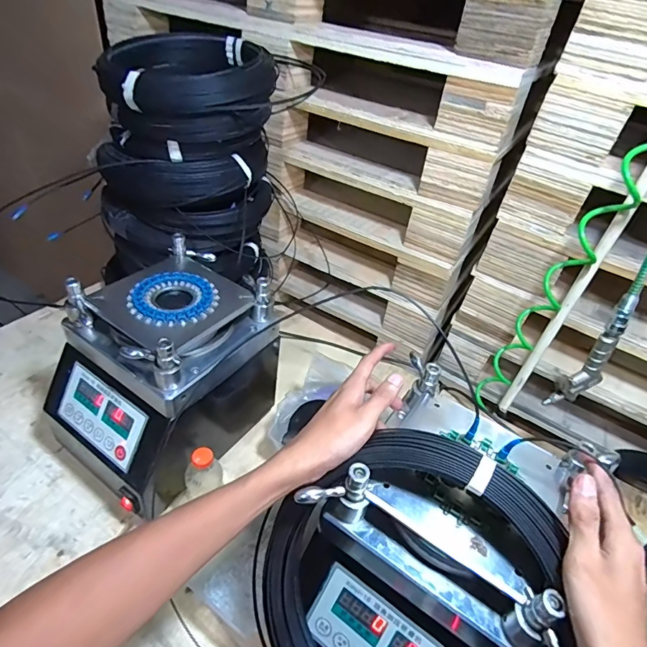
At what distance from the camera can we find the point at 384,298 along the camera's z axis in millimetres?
1016

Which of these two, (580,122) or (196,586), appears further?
(580,122)

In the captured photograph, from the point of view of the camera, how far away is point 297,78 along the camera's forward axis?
3.100ft

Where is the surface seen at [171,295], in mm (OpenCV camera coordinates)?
(-219, -41, 619)

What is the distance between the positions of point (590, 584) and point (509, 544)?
75mm

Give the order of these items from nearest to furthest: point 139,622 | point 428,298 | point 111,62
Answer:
point 139,622
point 111,62
point 428,298

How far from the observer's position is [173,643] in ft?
1.70

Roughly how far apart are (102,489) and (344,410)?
455 millimetres

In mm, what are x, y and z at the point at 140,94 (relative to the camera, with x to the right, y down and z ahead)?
(-300, -376, 704)

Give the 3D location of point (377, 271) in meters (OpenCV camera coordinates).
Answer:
(0.134, -0.128, 1.057)

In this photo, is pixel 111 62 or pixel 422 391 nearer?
pixel 422 391

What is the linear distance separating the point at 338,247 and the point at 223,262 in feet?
1.04

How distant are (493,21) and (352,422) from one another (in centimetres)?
65.1

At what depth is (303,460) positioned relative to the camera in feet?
1.27

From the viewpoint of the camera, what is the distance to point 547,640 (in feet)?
1.09

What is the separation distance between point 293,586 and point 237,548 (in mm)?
191

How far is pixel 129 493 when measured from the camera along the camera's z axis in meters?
0.59

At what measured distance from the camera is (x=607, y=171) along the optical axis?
2.178 ft

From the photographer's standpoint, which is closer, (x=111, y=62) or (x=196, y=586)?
(x=196, y=586)

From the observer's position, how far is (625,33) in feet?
1.94

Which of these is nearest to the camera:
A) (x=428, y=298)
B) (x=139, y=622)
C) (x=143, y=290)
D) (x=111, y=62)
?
(x=139, y=622)

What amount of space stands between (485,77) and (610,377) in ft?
2.06

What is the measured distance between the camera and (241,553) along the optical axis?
23.39 inches
